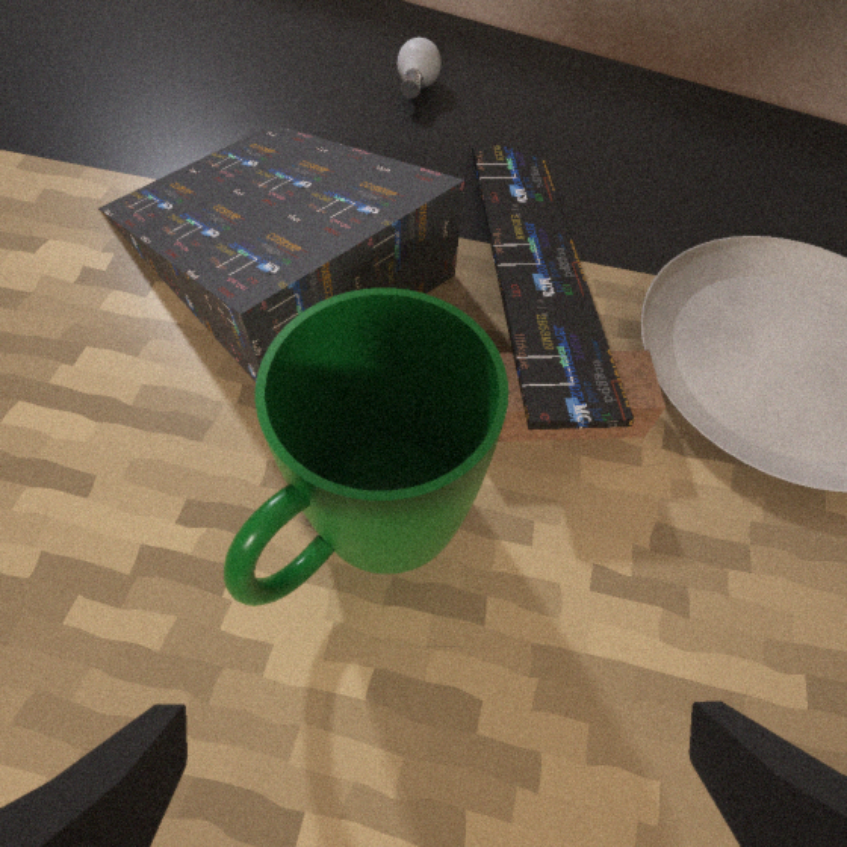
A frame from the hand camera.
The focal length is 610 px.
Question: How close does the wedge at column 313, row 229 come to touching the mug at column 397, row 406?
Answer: 0.04 meters

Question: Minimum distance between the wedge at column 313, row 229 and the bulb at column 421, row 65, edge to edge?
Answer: 0.08 meters

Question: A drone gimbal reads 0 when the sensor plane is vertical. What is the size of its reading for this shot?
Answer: 60 degrees

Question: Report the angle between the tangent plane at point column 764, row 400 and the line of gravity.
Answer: 90 degrees

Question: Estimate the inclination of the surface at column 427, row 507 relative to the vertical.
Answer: 1 degree

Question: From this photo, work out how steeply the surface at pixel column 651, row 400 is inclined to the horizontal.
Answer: 2 degrees

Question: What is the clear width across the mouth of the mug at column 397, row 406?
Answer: 0.08 meters

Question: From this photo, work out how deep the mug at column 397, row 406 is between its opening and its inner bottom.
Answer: 0.10 meters

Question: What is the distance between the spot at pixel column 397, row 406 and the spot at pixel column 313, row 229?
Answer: 0.10 meters

